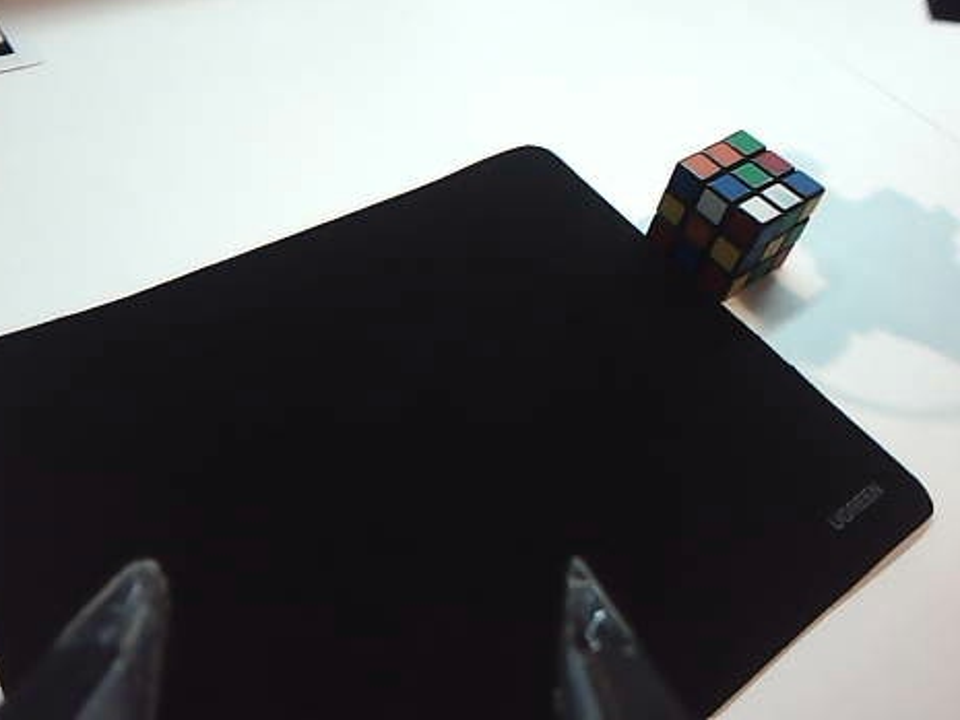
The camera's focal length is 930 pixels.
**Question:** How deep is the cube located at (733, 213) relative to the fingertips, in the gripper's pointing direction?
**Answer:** 13.9 in

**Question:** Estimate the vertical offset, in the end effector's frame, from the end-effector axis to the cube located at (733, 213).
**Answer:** down 5.6 in

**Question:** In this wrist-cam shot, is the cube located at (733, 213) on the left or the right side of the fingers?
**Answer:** right

